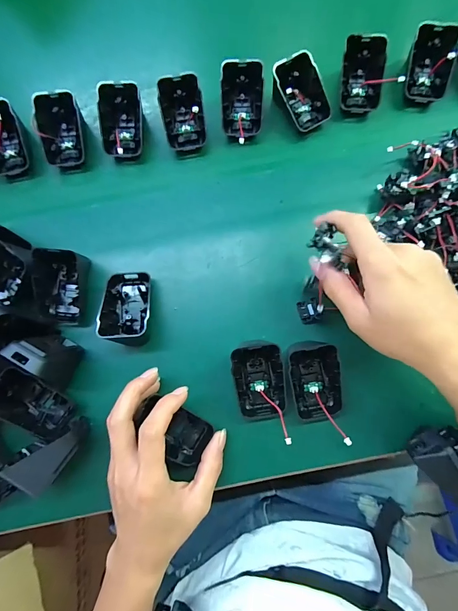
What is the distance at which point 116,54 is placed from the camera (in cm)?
63.5

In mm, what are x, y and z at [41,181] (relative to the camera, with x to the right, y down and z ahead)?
(-208, -137, 362)

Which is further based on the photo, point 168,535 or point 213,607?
point 213,607

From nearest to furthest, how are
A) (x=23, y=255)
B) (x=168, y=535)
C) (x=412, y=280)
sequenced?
1. (x=412, y=280)
2. (x=168, y=535)
3. (x=23, y=255)

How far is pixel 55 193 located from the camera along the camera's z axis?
35.7 centimetres

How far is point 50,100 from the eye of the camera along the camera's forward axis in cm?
33.2

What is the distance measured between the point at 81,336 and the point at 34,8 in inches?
21.73

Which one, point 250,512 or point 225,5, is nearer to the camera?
point 250,512

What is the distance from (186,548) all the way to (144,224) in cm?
38.3

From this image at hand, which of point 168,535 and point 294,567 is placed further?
point 294,567

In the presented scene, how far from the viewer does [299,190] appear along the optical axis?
344 mm

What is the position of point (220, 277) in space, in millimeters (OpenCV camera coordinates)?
(-8, -28, 328)

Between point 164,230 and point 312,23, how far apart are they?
2.349 feet

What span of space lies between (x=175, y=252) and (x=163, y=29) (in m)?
0.603

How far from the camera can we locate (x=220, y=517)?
0.394 m

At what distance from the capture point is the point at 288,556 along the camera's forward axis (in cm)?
34.6

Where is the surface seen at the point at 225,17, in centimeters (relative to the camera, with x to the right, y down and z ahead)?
(-0.6, -60.5, 68.7)

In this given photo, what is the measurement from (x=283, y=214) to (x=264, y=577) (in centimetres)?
36.9

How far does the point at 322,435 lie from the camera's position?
1.036ft

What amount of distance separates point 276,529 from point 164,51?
0.864 meters

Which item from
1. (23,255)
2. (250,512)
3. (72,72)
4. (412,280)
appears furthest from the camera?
(72,72)

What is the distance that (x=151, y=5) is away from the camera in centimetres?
62.1

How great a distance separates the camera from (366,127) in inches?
14.13
